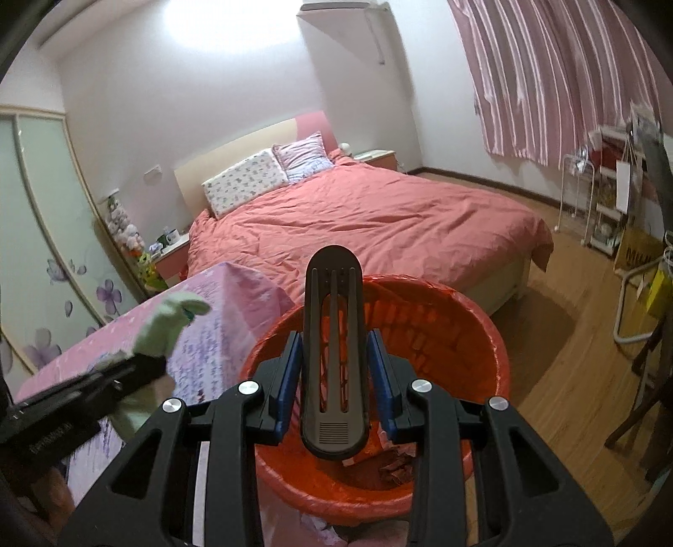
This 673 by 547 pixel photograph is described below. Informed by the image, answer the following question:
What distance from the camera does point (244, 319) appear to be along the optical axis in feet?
1.369

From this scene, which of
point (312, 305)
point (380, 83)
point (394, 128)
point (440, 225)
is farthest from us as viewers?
point (394, 128)

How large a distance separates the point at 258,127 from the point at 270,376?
94.11 inches

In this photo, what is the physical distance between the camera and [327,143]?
7.094 ft

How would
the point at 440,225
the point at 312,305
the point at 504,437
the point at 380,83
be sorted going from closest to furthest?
the point at 504,437
the point at 312,305
the point at 440,225
the point at 380,83

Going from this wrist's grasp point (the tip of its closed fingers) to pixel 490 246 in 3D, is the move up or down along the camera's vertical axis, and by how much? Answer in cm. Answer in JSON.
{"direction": "up", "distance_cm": 12.1}

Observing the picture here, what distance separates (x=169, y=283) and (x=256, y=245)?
47.93 inches

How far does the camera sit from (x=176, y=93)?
1495 mm

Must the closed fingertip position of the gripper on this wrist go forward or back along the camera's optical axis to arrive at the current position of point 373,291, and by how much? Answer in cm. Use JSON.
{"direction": "forward", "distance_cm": 19.3}

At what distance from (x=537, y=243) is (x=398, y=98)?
2.412m

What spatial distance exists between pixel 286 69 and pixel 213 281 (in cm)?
233.7

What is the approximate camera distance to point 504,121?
153.4 centimetres

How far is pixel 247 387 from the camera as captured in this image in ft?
0.247

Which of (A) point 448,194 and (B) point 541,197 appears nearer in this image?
(A) point 448,194

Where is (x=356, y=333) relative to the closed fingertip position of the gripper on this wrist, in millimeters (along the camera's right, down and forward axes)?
(7, -11, -22)

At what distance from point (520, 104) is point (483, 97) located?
14.88 inches

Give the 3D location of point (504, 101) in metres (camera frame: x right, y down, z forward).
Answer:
(1.361, -1.397, 1.422)

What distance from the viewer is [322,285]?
0.417 feet

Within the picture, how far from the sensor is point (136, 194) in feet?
5.582

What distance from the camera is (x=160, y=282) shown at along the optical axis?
1920 millimetres

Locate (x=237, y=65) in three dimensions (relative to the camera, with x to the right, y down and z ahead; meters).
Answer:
(-0.876, -1.831, 1.609)

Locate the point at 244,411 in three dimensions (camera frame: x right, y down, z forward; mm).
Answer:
(-28, 41, 67)

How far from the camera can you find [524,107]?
1272mm

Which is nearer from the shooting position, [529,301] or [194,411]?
[194,411]

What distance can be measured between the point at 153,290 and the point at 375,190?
205.8cm

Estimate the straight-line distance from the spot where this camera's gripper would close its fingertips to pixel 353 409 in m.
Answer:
0.041

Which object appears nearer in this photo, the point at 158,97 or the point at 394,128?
the point at 158,97
